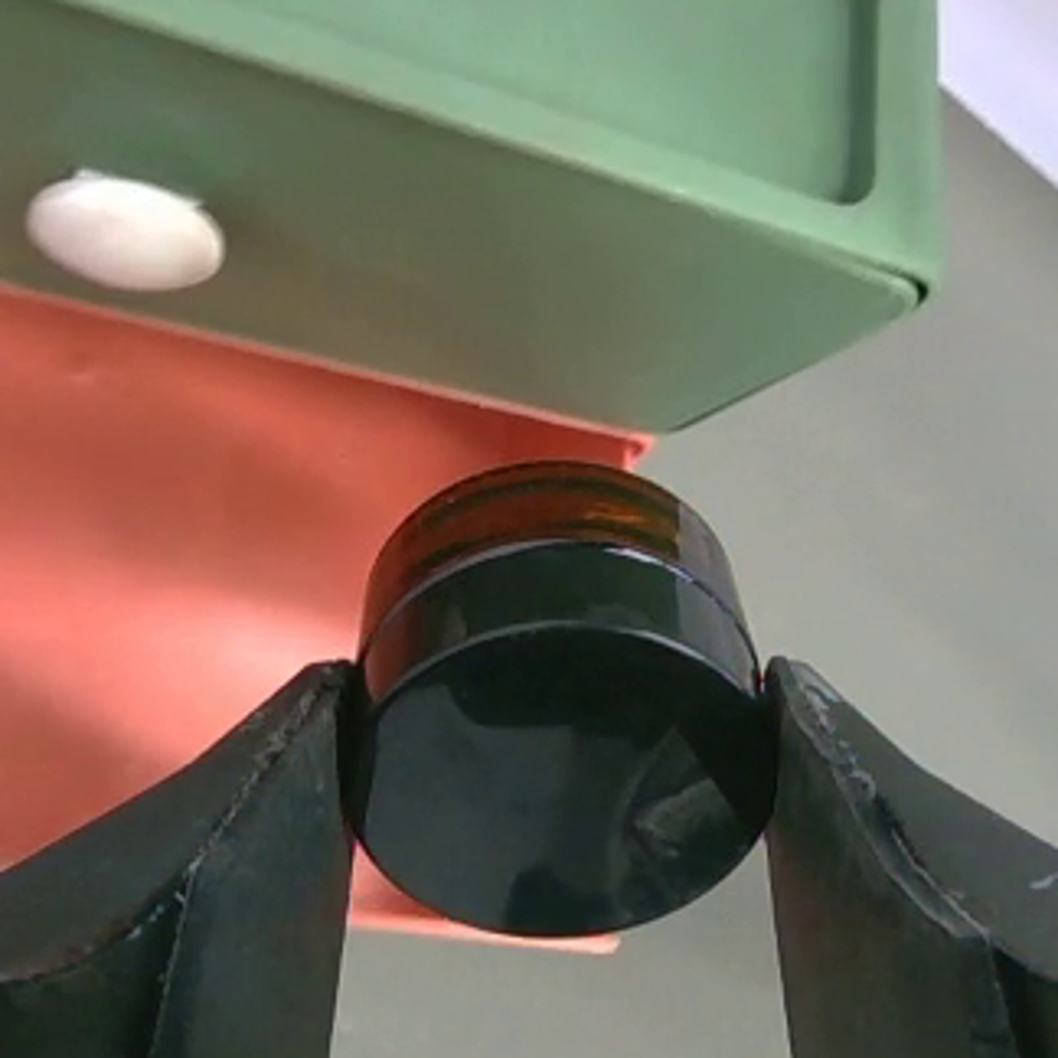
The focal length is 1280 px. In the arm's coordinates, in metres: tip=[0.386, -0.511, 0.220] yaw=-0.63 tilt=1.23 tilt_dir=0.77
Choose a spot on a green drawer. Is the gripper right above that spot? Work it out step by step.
Green drawer: at (524, 47)
Spot straight below the gripper: (560, 695)
Offset right in the picture ≈ -0.018 m
Offset up in the picture ≈ 0.065 m
Picture right, in the arm's axes = (cos(yaw), sin(yaw)) = (cos(-0.63), sin(-0.63)) = (0.808, -0.589)
Picture up, in the arm's axes = (-sin(yaw), cos(yaw)) = (0.589, 0.808)
Move = offset right * picture right + offset up * picture up = -0.018 * (0.808, -0.589) + 0.065 * (0.589, 0.808) = (0.024, 0.063) m
New position = tip + move = (0.386, -0.511) + (0.024, 0.063) = (0.410, -0.448) m
Length of the move = sqrt(0.024^2 + 0.063^2) = 0.067 m
Lined up (within 0.02 m)? 0.067 >= 0.02, so no
